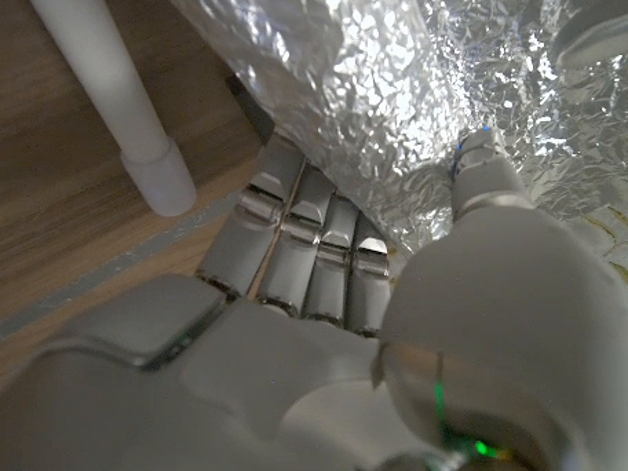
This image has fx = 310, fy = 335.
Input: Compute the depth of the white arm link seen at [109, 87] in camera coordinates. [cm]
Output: Approximately 17 centimeters
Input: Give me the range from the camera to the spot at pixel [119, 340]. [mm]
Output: Approximately 59 millimeters
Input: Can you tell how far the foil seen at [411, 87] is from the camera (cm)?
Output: Approximately 9 centimeters
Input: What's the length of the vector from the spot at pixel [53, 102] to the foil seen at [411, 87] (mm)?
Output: Approximately 205 millimeters
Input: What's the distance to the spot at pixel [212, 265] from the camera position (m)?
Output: Approximately 0.09 meters
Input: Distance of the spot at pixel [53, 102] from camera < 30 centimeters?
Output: Yes
